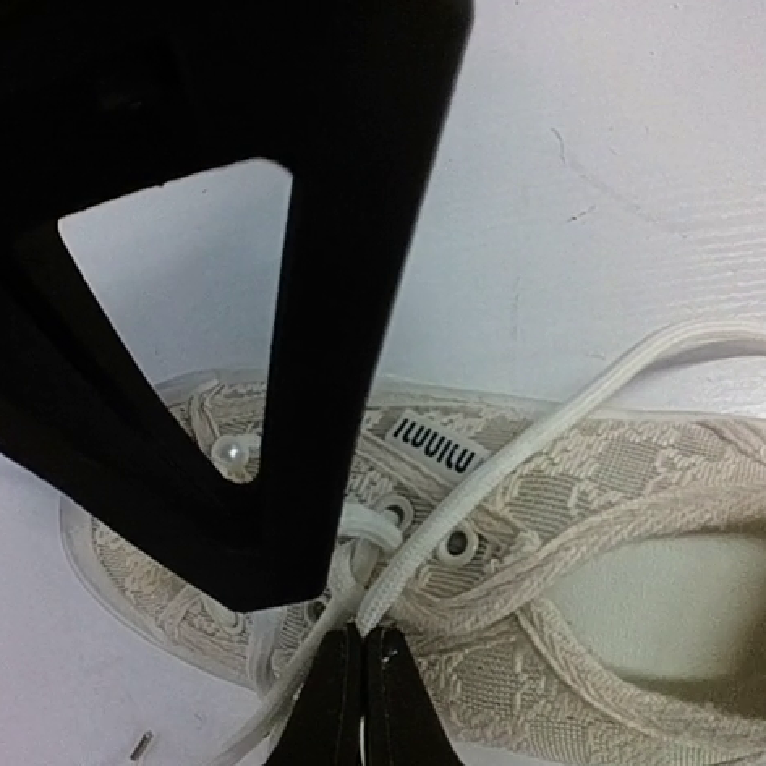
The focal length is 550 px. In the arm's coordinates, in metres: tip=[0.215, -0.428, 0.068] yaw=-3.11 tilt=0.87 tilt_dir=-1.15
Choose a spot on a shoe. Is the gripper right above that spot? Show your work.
Shoe: at (616, 587)
Spot straight below the gripper: (464, 612)
Error right in the image: about 0.044 m
Error up in the image: about 0.010 m
Image right, in the arm's axes = (cos(yaw), sin(yaw)) = (cos(-3.11), sin(-3.11)) = (-1.000, -0.032)
Image up, in the arm's axes = (-sin(yaw), cos(yaw)) = (0.032, -1.000)
Move = error right * image right + error up * image up = 0.044 * (-1.000, -0.032) + 0.010 * (0.032, -1.000) = (-0.044, -0.011) m
New position = tip + move = (0.215, -0.428) + (-0.044, -0.011) = (0.171, -0.439) m
Distance to move = sqrt((-0.044)^2 + (-0.011)^2) = 0.045 m
Lined up (within 0.02 m)? 0.045 >= 0.02, so no
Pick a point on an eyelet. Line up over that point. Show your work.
Eyelet: at (457, 551)
Spot straight below the gripper: (464, 612)
Error right in the image: about 0.016 m
Error up in the image: about 0.019 m
Image right, in the arm's axes = (cos(yaw), sin(yaw)) = (cos(-3.11), sin(-3.11)) = (-1.000, -0.032)
Image up, in the arm's axes = (-sin(yaw), cos(yaw)) = (0.032, -1.000)
Move = error right * image right + error up * image up = 0.016 * (-1.000, -0.032) + 0.019 * (0.032, -1.000) = (-0.015, -0.020) m
New position = tip + move = (0.215, -0.428) + (-0.015, -0.020) = (0.200, -0.448) m
Distance to move = sqrt((-0.015)^2 + (-0.020)^2) = 0.025 m
Already lined up (within 0.02 m)? 0.025 >= 0.02, so no
